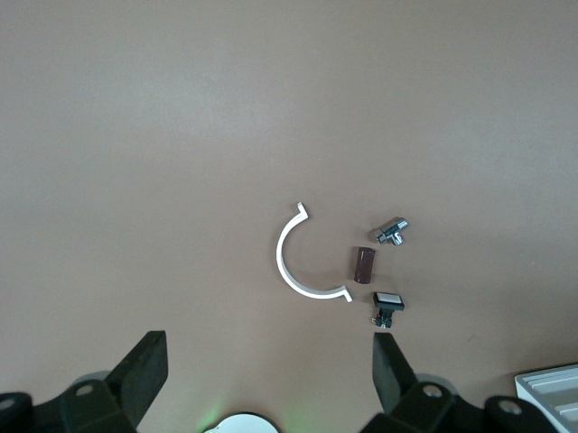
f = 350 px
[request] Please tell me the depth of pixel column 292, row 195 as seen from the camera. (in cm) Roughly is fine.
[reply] Around 63 cm.
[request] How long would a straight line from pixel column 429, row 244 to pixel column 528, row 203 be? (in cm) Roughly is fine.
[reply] Around 18 cm.
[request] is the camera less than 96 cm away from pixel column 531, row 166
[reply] Yep.
